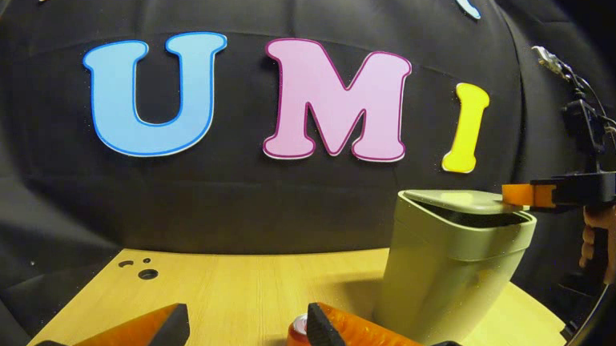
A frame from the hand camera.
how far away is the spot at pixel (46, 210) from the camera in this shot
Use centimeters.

41.0 centimetres

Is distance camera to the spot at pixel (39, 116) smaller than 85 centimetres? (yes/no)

Yes

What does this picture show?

It shows a robot gripper's view of a wooden table with a pale green lidded bin, in front of a black cloth with big colourful letters on it.

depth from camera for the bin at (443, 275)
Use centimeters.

26.3 centimetres

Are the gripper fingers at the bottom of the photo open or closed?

They are open.

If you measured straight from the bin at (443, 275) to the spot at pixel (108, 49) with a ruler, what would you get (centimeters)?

79.9 centimetres

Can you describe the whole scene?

A light wood table stands in front of a black cloth hung with large letters: a blue U, a pink M and a yellow I. A pale green bin with a lid is on the right side of the table, and an orange-tipped device reaches in from the right edge to its lid. Two orange and black gripper fingers show at the bottom, with a small reddish object with a pale top near the right one.

